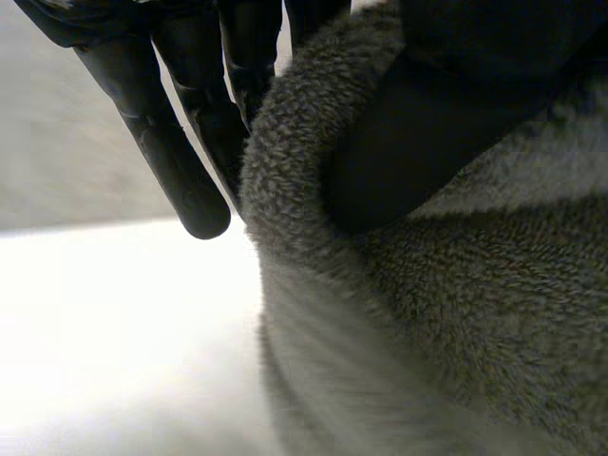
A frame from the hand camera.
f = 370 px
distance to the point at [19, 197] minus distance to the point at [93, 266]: 2.8 in
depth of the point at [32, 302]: 14.0 in
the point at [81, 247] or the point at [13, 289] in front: the point at [13, 289]
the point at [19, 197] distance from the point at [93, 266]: 7.3 in
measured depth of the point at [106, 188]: 23.9 in
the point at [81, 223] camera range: 23.2 in
